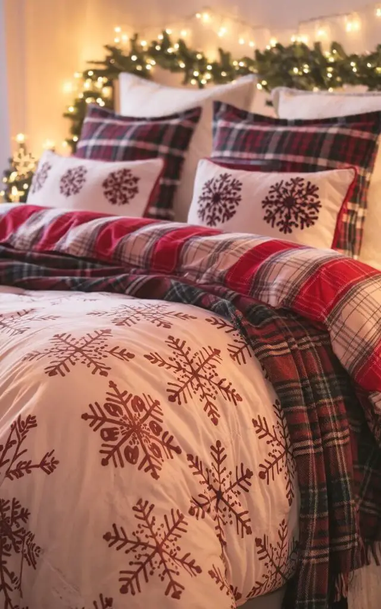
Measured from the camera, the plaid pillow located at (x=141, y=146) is 3.7m away.
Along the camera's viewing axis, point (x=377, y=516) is 2.4m out.
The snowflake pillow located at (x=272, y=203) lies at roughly 3.1m from the camera.
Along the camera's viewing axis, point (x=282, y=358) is 2.4m out.
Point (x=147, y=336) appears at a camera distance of 2.3m.
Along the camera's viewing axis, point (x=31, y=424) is 2.1m out.
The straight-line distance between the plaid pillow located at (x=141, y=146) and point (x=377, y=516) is 1.7m.
